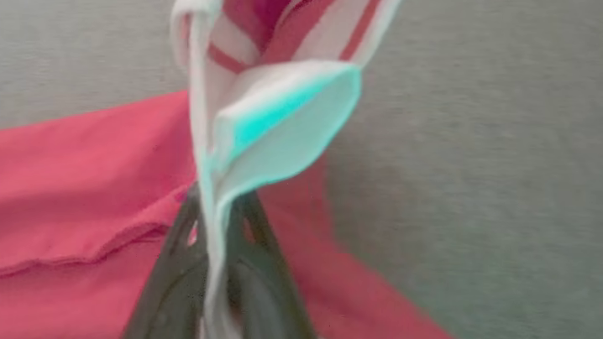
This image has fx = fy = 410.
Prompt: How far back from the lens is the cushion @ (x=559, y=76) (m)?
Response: Around 0.231 m.

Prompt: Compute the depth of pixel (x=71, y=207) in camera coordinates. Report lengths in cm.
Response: It's roughly 18.7 cm from the lens.

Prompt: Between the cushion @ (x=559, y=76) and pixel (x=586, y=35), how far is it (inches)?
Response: Approximately 1.3 in.

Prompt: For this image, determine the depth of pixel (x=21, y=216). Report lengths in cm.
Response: Roughly 18.5 cm.

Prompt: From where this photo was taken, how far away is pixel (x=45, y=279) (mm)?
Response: Pixel (x=45, y=279) sits about 181 mm away.

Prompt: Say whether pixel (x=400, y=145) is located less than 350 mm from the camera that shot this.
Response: yep

